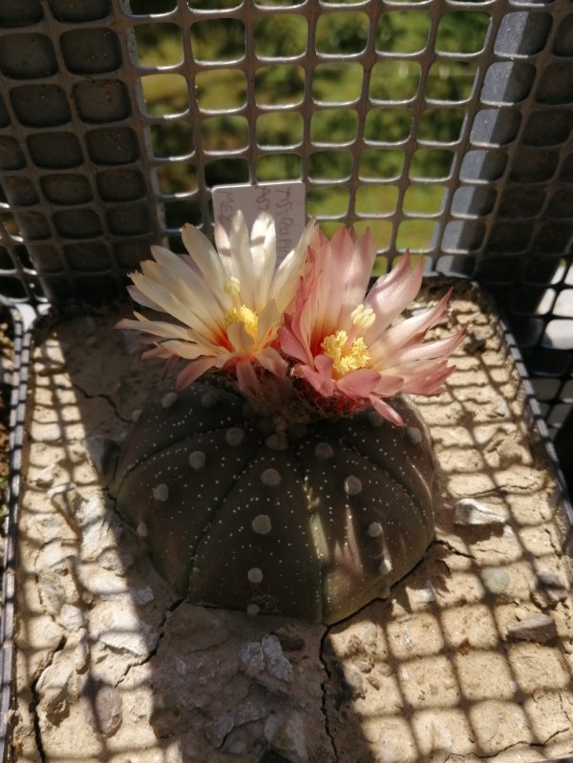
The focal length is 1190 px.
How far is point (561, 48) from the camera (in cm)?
27.5
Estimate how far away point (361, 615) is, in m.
0.26
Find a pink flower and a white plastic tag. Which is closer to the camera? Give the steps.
Pink flower: pixel (363, 329), depth ≈ 24.2 cm
White plastic tag: pixel (268, 202), depth ≈ 29.1 cm
Comparison: 24.2 < 29.1
Answer: pink flower
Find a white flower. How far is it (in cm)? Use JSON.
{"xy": [219, 301], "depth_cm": 24.6}
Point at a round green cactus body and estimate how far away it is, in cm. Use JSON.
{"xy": [277, 503], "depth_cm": 24.4}
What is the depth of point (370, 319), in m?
0.24
